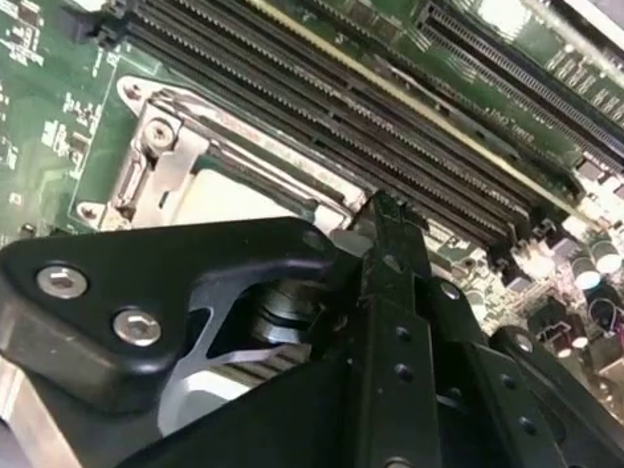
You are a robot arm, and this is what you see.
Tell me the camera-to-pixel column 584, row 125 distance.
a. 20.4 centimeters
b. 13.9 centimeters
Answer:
b. 13.9 centimeters
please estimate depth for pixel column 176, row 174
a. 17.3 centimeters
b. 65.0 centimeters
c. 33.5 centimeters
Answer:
a. 17.3 centimeters
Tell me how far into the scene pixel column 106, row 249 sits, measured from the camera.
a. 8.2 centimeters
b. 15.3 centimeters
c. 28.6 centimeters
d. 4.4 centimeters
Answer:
a. 8.2 centimeters
